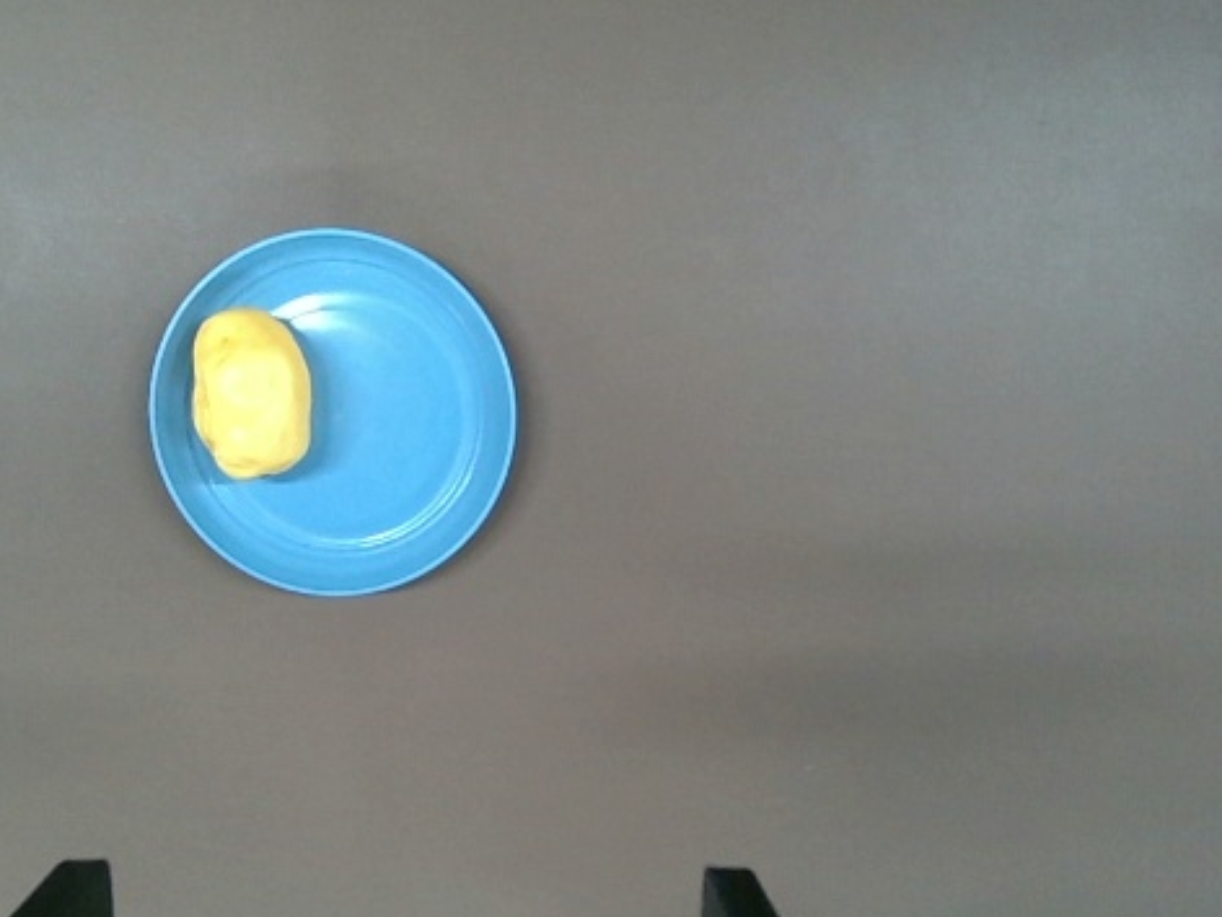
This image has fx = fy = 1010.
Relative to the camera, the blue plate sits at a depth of 56 centimetres.
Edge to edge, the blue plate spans 20 centimetres.
